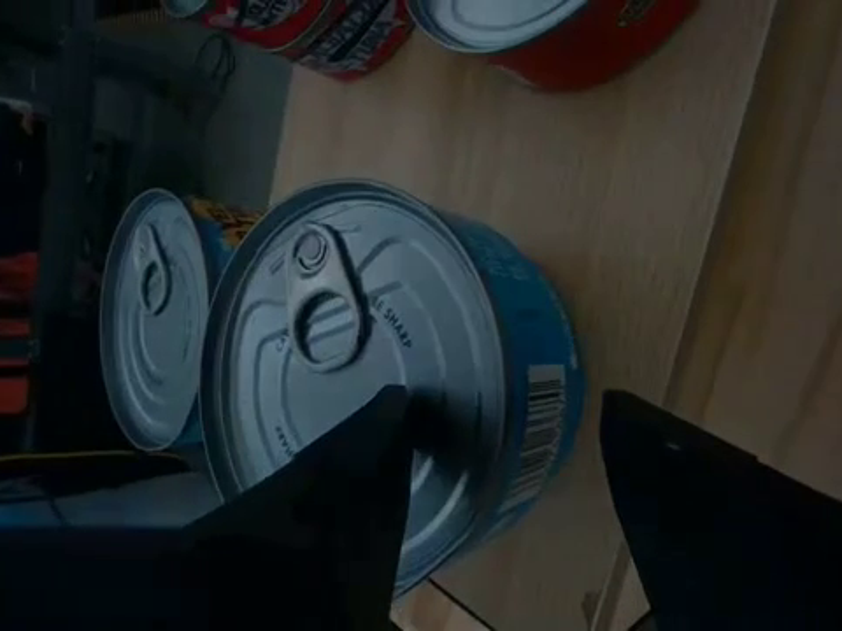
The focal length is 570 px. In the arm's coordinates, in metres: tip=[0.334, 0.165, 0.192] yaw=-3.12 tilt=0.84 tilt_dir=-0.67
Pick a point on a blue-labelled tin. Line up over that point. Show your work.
Blue-labelled tin: pixel (383, 367)
Where the gripper would land: (517, 419)
Offset right in the picture ~ -0.026 m
Offset up in the picture ~ 0.011 m
Picture right, in the arm's axes = (cos(yaw), sin(yaw)) = (cos(-3.12), sin(-3.12)) = (-1.000, -0.022)
Picture up, in the arm's axes = (-sin(yaw), cos(yaw)) = (0.022, -1.000)
Move = offset right * picture right + offset up * picture up = -0.026 * (-1.000, -0.022) + 0.011 * (0.022, -1.000) = (0.026, -0.010) m
Target = tip + move = (0.334, 0.165) + (0.026, -0.010) = (0.360, 0.155) m
Distance to move = sqrt(0.026**2 + (-0.010)**2) = 0.028 m
Already lined up (within 0.02 m)? 0.028 >= 0.02, so no
